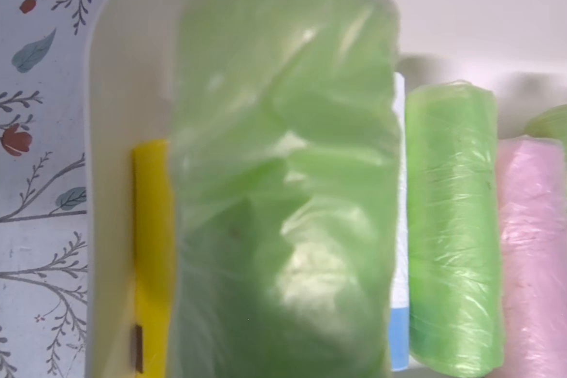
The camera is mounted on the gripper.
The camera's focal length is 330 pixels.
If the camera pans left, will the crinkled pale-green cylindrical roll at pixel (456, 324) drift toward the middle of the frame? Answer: no
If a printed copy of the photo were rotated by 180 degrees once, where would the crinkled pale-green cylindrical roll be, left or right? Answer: left
